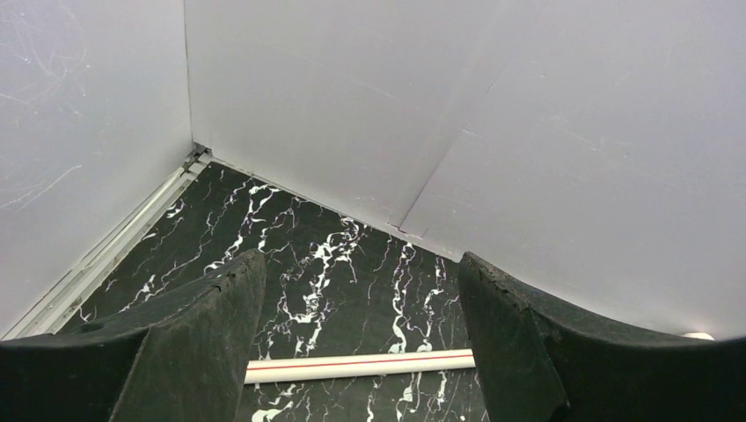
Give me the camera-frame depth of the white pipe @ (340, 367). Roughly 47.2 centimeters.
